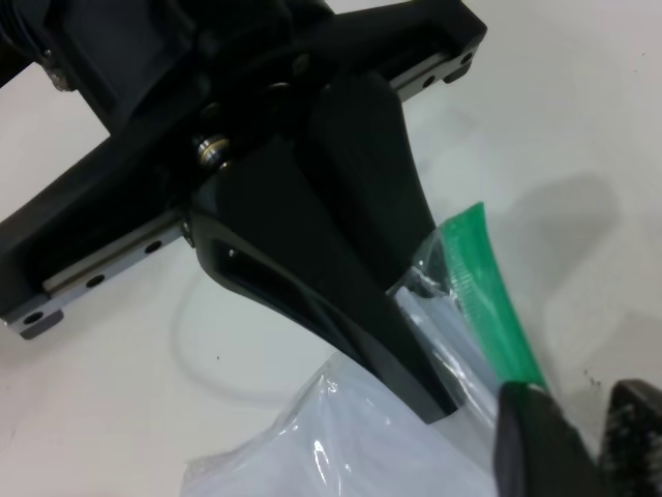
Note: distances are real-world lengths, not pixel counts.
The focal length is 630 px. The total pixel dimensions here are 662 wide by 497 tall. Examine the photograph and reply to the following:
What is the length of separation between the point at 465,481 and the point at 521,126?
14.8 centimetres

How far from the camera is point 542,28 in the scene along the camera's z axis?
29.2cm

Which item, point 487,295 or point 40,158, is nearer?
point 487,295

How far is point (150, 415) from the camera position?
28.8 cm

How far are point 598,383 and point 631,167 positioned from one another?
0.085 m

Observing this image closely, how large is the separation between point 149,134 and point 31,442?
0.241 meters

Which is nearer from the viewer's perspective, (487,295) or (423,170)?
(487,295)

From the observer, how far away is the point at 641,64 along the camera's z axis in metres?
0.256

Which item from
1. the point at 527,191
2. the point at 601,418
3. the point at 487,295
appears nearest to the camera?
the point at 487,295

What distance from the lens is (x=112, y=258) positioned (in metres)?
0.148

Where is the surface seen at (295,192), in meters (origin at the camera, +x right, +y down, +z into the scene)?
(-0.007, -0.013, 0.136)

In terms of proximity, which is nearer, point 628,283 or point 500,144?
point 628,283

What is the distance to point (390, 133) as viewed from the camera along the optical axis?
148 millimetres

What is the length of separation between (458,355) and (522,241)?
12.3 centimetres

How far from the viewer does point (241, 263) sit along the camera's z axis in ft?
0.492

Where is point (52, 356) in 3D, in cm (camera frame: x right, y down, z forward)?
(-14.7, 5.5, 34.2)

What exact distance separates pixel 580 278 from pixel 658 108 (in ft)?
0.251

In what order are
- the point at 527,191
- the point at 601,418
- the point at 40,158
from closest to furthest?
the point at 601,418, the point at 527,191, the point at 40,158

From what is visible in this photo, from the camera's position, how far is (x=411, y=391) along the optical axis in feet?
0.460

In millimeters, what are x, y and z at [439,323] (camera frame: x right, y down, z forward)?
(24, 15, 134)

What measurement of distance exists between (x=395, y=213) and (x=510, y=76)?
176mm

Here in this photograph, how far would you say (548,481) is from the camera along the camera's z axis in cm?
9.0

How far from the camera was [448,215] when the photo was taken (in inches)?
10.46
